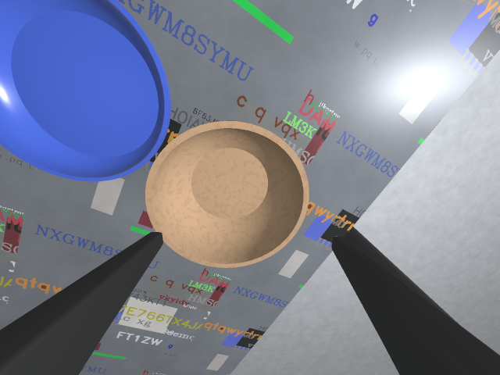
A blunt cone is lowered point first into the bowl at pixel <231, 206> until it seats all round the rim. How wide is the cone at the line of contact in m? 0.104
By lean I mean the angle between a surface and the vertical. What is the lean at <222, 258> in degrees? 3
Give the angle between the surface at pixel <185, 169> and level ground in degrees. 44
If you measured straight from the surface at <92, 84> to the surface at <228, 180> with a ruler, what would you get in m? 0.115
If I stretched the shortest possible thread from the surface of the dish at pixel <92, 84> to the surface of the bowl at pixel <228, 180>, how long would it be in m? 0.008
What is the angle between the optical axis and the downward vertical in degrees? 23
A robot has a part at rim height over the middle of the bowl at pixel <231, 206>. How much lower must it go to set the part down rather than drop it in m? 0.038
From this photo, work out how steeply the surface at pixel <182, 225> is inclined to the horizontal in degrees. 66
